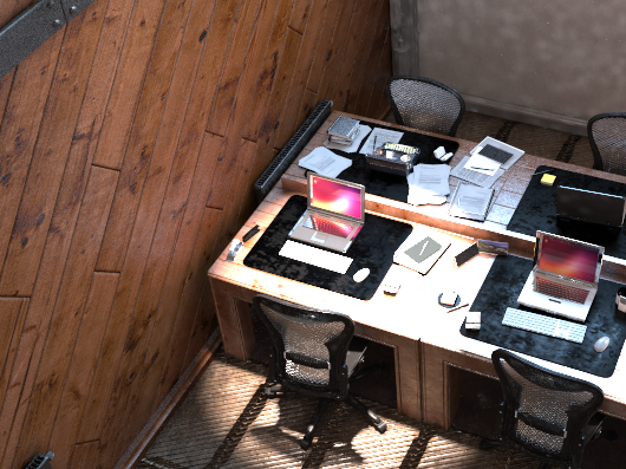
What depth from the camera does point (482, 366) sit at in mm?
5632

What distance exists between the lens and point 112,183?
5347 mm

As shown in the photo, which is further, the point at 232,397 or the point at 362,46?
the point at 362,46

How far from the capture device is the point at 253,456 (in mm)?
6165

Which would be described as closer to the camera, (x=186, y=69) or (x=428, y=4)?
(x=186, y=69)

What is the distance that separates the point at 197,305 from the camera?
6.50 m

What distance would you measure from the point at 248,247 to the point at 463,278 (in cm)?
132

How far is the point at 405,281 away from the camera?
6.05m

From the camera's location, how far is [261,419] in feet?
20.8

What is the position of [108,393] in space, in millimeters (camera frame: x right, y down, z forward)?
(-1124, 875, 5824)

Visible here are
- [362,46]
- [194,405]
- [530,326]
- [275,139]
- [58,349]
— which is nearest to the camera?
[58,349]

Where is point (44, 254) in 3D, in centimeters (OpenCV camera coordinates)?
(-127, 9, 500)

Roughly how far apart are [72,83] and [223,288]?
1.85 m

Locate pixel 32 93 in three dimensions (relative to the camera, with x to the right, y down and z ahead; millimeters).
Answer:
(-1231, -618, 4623)

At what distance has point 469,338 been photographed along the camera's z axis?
5690mm

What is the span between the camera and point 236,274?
6.22 metres

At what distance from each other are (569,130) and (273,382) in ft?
11.3

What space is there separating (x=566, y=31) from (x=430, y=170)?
175 cm

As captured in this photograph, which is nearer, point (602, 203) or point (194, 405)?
point (602, 203)

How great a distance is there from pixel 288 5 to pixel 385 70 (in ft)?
6.26

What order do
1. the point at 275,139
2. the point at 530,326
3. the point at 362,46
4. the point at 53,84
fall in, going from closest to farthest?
1. the point at 53,84
2. the point at 530,326
3. the point at 275,139
4. the point at 362,46

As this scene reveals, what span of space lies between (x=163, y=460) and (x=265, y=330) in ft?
3.66

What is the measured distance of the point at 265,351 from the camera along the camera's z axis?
6737 millimetres
